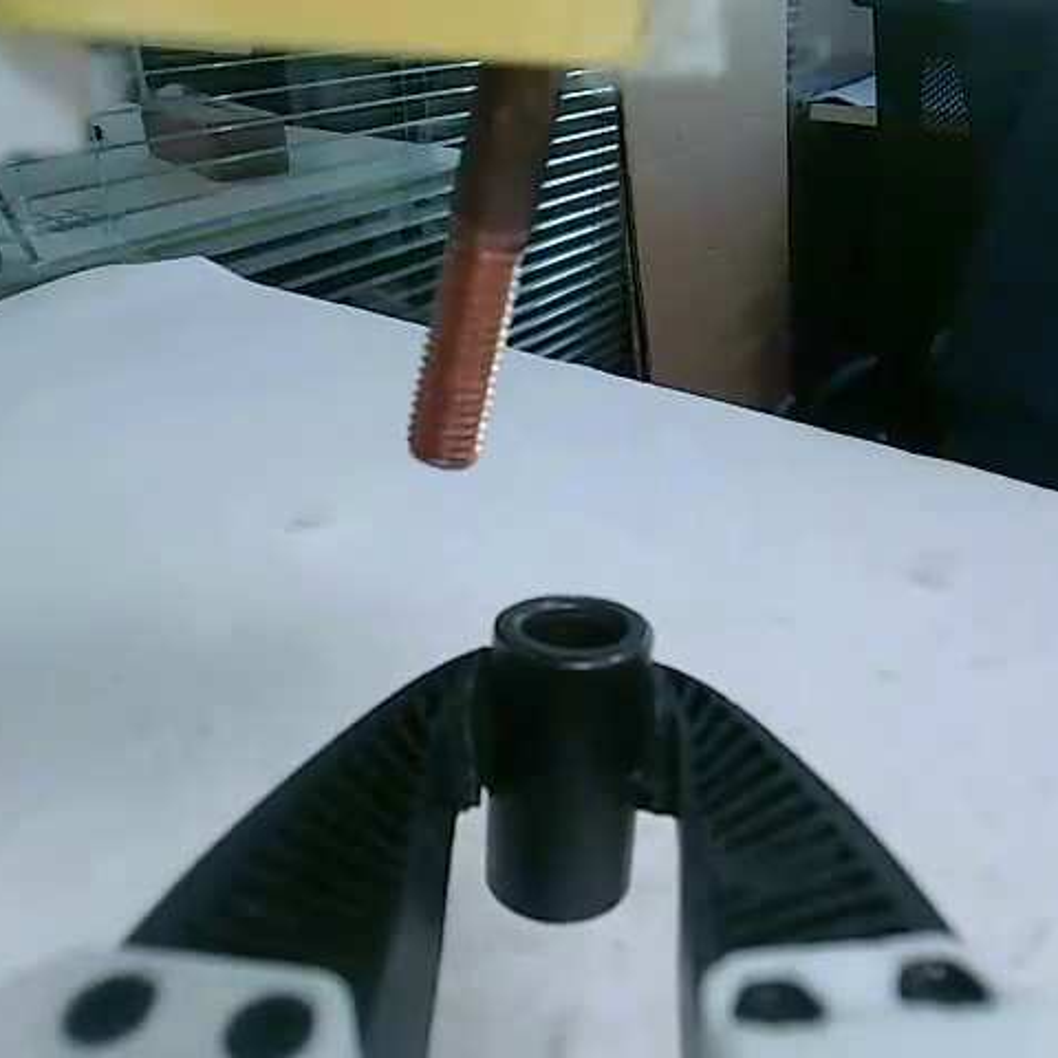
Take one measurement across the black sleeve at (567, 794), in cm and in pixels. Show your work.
Physical span ≈ 4.2 cm
Endpoints: (564, 922), (573, 596)
Span in the image = √((573 − 564)² + (922 − 596)²) = 326 px
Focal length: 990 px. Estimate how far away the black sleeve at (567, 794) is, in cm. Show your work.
Distance from the camera = focal length × physical span ÷ span in the image = 990 × 4.2 ÷ 326 = 12.8 cm
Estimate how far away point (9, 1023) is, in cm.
6.9
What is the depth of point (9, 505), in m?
0.411
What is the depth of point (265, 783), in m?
0.282
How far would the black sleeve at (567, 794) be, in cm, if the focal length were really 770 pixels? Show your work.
Distance from the camera = focal length × physical span ÷ span in the image = 770 × 4.2 ÷ 326 = 9.9 cm
